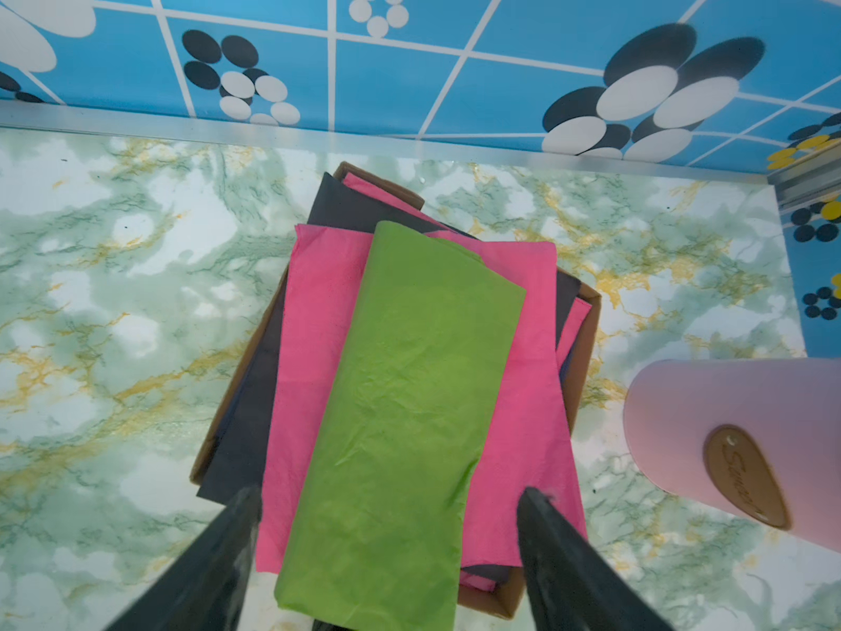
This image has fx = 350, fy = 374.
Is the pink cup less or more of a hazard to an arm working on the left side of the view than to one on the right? Less
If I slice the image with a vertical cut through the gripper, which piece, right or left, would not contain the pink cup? Left
